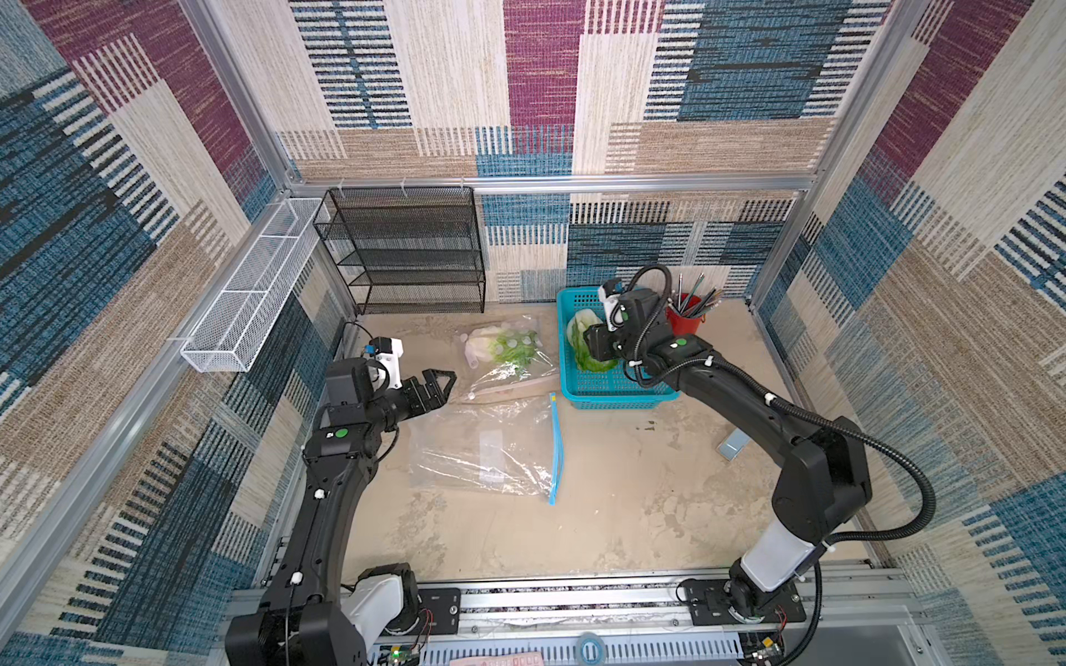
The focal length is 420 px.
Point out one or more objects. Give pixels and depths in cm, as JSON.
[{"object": "black wire shelf rack", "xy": [390, 246], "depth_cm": 111.4}, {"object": "white wire mesh tray", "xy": [237, 325], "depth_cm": 73.0}, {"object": "aluminium base rail", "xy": [638, 614], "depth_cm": 74.8}]
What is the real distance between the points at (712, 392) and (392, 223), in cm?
85.5
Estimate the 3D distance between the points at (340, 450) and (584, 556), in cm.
51.1
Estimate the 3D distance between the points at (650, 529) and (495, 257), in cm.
75.9
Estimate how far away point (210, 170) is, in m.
0.738
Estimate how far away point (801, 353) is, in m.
1.066
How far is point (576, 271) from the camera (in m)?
1.190
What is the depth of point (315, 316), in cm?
108.4
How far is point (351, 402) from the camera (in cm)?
59.3
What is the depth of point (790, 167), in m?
0.959
